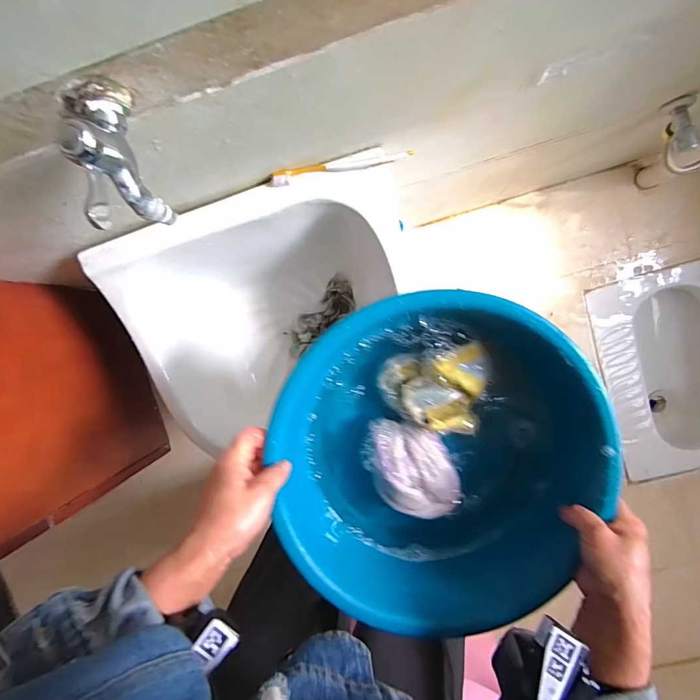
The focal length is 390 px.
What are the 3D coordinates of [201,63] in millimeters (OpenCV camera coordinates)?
(-105, -204, 283)

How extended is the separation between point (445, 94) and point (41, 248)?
540mm

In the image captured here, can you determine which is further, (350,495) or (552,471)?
(350,495)

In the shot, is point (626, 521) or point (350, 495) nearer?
point (626, 521)

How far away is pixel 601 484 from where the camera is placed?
37.0 centimetres

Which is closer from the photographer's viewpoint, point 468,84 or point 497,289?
point 468,84

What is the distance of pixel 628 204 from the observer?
40.55 inches

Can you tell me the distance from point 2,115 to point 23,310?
42.4 cm

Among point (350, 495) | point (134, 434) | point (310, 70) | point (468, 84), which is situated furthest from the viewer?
point (134, 434)

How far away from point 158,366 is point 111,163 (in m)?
0.377

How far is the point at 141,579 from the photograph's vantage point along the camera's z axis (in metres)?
0.302

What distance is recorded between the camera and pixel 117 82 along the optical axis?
0.921 ft

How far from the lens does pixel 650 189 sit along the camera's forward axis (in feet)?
3.281

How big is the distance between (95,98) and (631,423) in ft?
4.549

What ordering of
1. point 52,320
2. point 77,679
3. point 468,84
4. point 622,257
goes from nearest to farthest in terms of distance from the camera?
point 77,679
point 468,84
point 52,320
point 622,257

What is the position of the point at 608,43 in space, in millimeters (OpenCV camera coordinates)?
(267, -316, 395)

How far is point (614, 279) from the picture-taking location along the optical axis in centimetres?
103.8

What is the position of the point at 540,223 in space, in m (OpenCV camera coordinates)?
(0.529, -0.347, 1.058)

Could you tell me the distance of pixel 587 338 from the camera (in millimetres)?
1082

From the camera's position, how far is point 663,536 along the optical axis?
1.160 metres

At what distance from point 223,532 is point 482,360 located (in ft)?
1.015

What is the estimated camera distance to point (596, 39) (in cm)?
38.5

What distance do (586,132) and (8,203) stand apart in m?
0.832
